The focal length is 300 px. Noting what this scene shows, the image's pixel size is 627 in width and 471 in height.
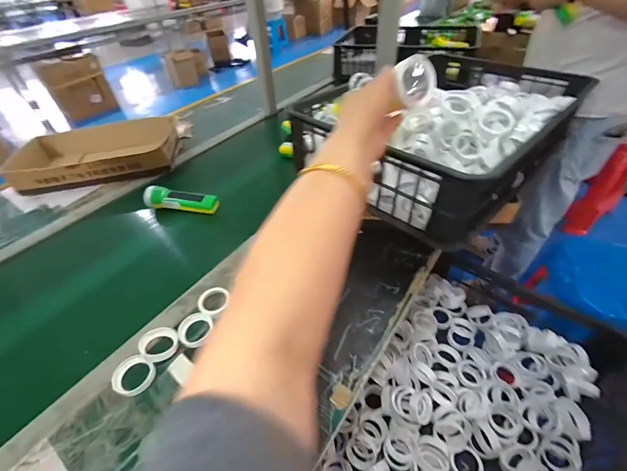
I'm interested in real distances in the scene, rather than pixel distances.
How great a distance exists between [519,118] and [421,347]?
0.49m

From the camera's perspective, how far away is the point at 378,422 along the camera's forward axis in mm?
578

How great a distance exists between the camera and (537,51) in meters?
0.81

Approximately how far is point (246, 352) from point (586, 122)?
3.373 ft

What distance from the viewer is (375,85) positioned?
11.41 inches

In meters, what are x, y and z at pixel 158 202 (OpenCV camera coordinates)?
(-0.373, -0.081, 0.700)

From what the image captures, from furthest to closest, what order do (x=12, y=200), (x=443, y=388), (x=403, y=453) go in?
(x=12, y=200)
(x=443, y=388)
(x=403, y=453)

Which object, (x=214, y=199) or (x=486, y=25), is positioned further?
(x=486, y=25)

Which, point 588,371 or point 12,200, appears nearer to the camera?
point 588,371

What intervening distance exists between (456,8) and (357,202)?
2.58 metres

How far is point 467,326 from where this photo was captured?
0.71 meters

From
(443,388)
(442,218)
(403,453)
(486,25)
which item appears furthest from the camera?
(486,25)

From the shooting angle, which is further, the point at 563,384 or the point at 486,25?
the point at 486,25

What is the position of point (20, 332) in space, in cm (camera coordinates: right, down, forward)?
(-58.0, 19.1, 57.3)

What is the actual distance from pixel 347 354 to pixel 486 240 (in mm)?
1173

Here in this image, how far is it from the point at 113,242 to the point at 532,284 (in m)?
1.30

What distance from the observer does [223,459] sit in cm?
11.1

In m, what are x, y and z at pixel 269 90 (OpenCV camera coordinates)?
(-0.151, -0.504, 1.018)

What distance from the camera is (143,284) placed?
718mm

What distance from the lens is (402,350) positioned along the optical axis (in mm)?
650

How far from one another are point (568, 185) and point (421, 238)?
2.324 ft

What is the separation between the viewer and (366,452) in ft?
1.80

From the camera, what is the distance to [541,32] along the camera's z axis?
2.574 feet
